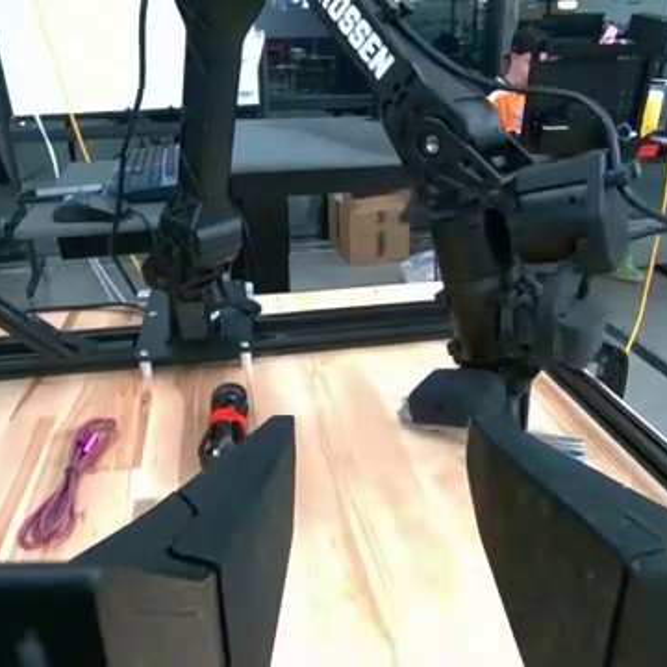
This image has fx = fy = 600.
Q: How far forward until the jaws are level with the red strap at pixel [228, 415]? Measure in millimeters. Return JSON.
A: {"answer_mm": 360}
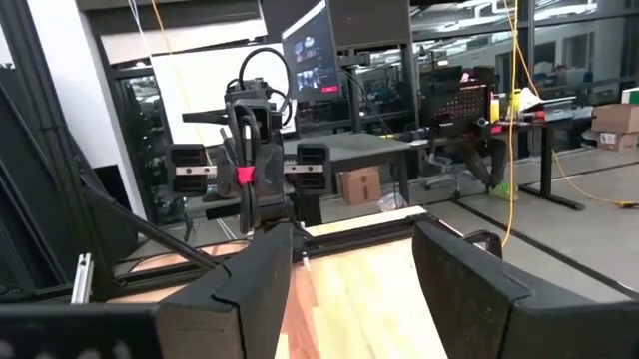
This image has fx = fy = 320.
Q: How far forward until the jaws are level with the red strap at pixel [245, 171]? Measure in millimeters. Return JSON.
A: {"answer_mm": 233}
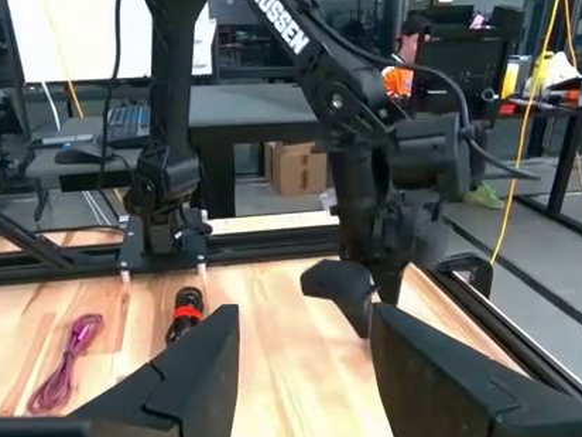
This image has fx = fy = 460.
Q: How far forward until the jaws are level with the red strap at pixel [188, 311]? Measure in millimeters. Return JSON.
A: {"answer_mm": 359}
